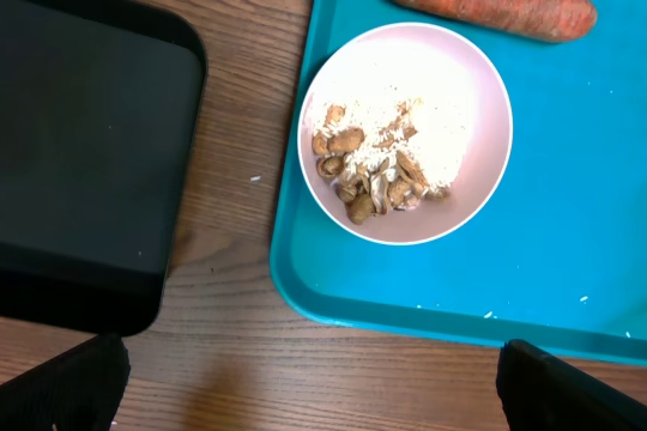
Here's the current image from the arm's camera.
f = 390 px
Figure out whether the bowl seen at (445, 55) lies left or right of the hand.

right

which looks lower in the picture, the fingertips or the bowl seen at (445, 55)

The fingertips

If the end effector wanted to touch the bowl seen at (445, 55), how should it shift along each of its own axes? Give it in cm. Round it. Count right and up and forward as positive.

(7, 6, 16)

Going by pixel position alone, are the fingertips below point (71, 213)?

Yes

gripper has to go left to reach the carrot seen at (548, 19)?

No

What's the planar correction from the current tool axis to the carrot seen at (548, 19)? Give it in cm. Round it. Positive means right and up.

(14, 8)

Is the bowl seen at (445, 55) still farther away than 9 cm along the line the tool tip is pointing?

Yes

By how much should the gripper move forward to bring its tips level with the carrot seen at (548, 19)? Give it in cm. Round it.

18

